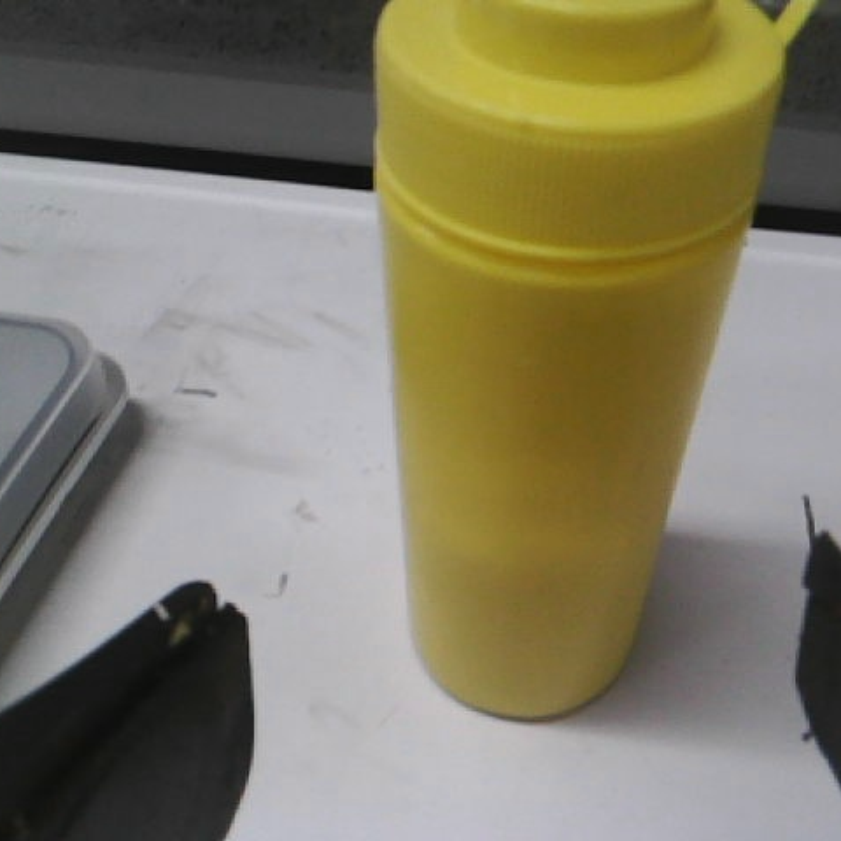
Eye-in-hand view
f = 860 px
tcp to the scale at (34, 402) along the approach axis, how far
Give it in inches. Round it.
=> 5in
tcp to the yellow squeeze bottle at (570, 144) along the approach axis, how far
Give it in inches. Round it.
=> 1in
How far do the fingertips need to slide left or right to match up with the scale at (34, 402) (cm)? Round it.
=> 14cm to the left
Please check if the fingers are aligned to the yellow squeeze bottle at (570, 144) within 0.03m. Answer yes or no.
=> no
